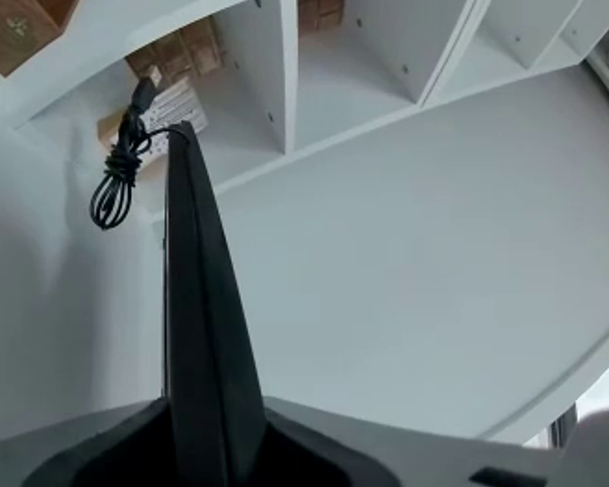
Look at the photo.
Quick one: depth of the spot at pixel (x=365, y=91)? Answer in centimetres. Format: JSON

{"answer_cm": 47.2}

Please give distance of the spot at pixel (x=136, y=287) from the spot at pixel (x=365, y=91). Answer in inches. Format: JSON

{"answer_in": 18.7}

